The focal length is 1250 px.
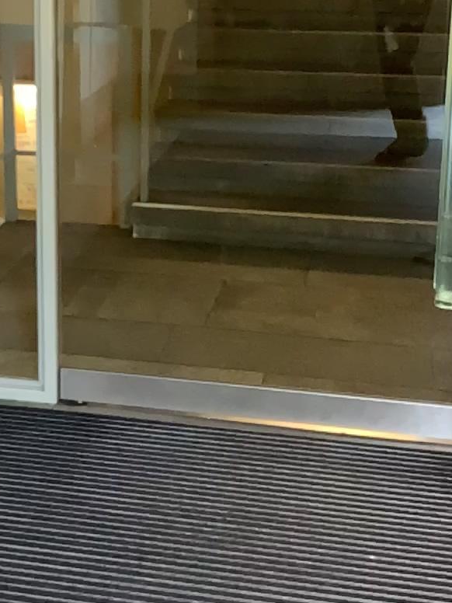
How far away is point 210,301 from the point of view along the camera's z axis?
475 centimetres

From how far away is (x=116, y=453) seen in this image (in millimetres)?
3501

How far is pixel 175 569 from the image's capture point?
295cm

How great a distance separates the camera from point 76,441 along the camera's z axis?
3.56 metres

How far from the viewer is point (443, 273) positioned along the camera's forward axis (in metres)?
3.53

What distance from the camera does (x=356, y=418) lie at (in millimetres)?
3691
